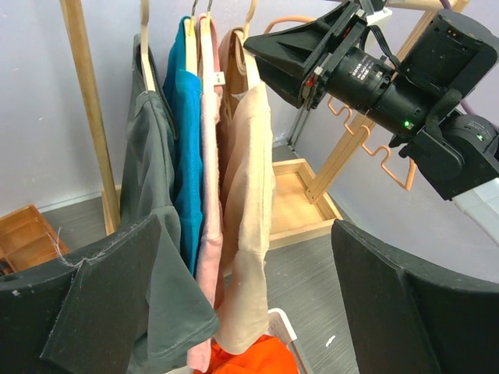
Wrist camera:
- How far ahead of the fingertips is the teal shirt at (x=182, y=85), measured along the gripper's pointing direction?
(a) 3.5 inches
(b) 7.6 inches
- b
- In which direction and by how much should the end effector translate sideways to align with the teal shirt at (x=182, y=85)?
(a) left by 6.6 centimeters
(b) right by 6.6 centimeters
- a
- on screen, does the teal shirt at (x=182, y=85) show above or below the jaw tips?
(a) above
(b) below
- a
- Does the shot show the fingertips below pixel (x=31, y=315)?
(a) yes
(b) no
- b
